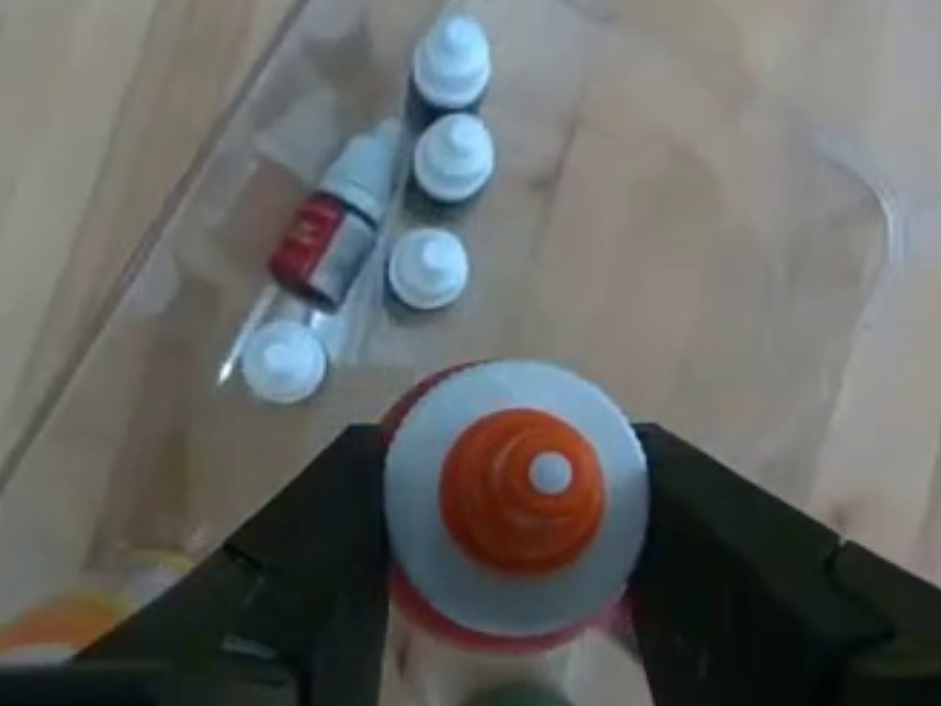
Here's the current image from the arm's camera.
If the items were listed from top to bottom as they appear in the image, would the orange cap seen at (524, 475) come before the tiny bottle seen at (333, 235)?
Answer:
no
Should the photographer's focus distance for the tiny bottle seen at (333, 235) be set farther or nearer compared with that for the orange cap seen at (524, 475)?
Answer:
farther
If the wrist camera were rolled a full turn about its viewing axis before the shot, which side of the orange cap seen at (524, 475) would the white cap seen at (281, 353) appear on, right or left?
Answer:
left
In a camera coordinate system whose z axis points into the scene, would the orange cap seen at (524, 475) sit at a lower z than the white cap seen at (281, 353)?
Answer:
yes
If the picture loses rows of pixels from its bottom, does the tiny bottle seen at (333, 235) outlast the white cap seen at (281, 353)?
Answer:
yes
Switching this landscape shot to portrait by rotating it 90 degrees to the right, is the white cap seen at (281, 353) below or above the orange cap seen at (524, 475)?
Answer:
above
